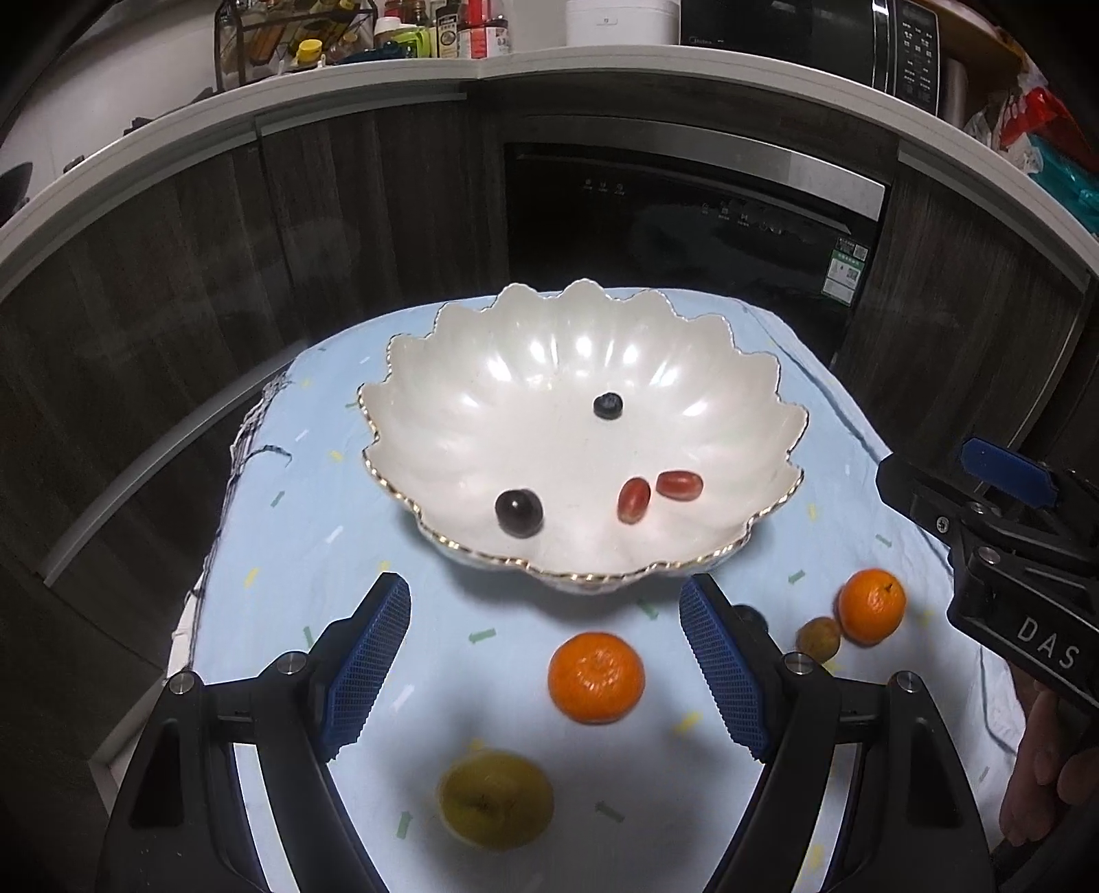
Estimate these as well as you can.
Assuming the blueberry near x=608, y=406 and the mandarin near x=596, y=679 were identical in real size, which would cover fewer pixels, the mandarin near x=596, y=679 or the blueberry near x=608, y=406? The blueberry
If this photo were flipped top to bottom, would the built-in dishwasher near x=687, y=227 appear to the left or right of the dark grape near x=519, y=512? Right
Considering only the built-in dishwasher near x=687, y=227 and the mandarin near x=596, y=679, is the built-in dishwasher near x=687, y=227 in the foreground or the background? The background
